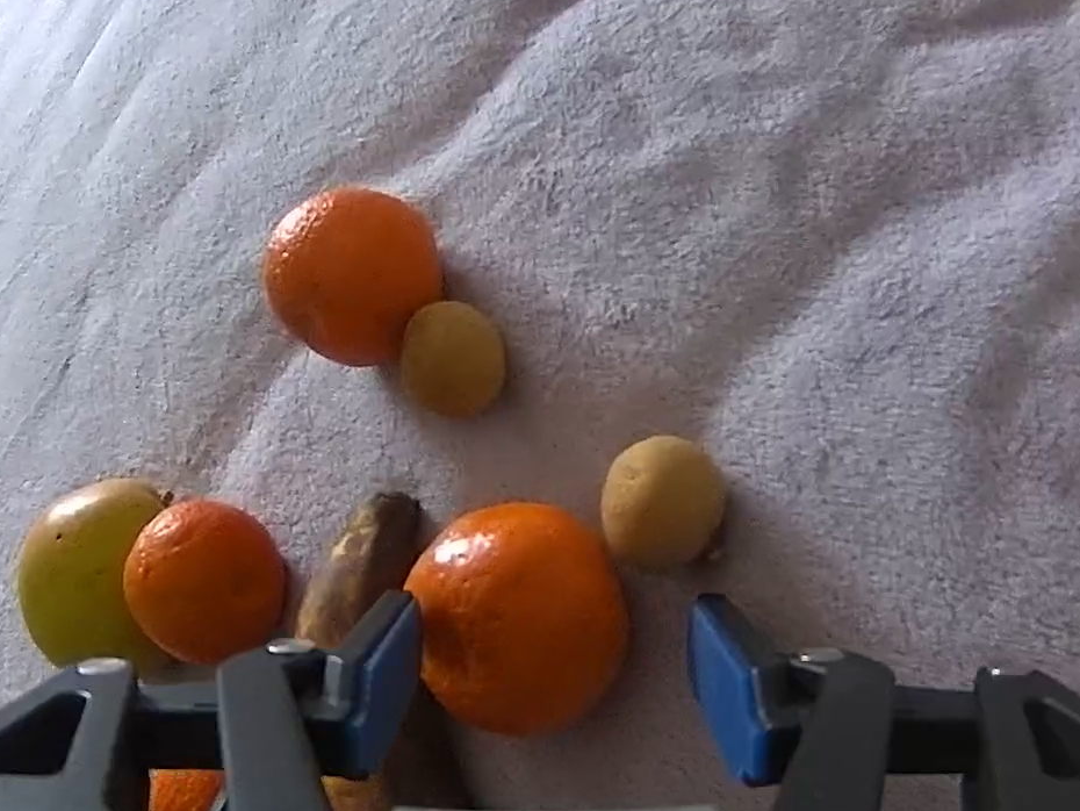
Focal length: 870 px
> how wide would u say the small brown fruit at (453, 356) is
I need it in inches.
1.0 inches
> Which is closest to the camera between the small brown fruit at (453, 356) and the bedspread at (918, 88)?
the bedspread
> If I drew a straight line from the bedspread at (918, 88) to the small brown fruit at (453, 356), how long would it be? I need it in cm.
12.0 centimeters
